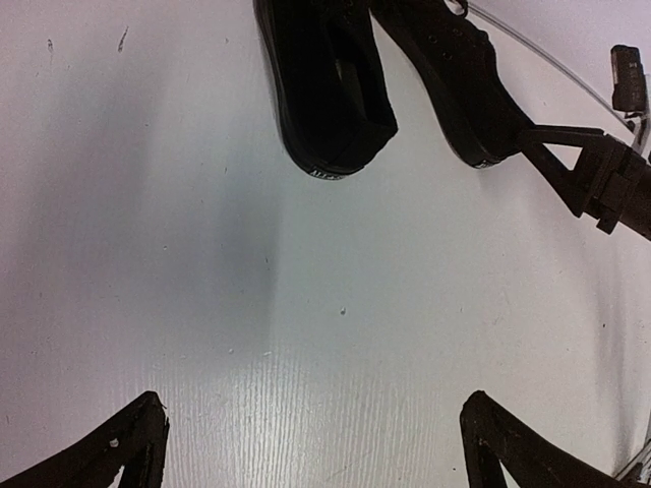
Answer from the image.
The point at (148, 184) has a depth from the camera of 20.1 cm.
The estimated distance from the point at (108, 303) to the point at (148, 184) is 7.9 cm.
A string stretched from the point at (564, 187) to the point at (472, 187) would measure 8.6 cm.
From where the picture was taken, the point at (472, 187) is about 29.4 cm away.
